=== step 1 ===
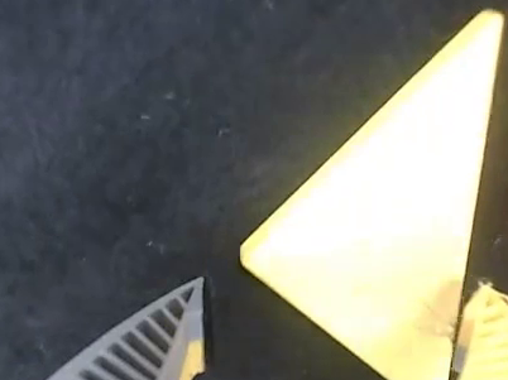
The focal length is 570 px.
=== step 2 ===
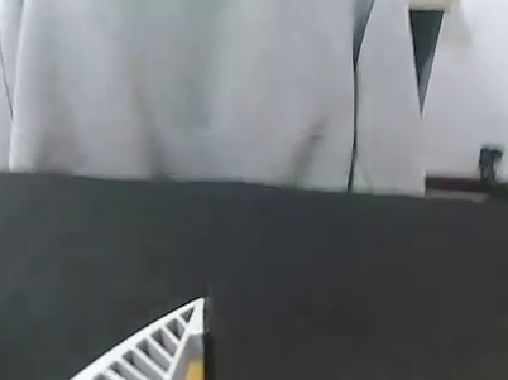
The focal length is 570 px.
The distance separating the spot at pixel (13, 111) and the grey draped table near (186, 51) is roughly 24.8 cm.
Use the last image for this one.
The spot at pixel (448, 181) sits 220.5 cm from the camera.
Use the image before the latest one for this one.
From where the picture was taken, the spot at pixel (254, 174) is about 11.7 cm away.
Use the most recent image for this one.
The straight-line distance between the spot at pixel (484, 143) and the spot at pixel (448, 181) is 20.4 cm.
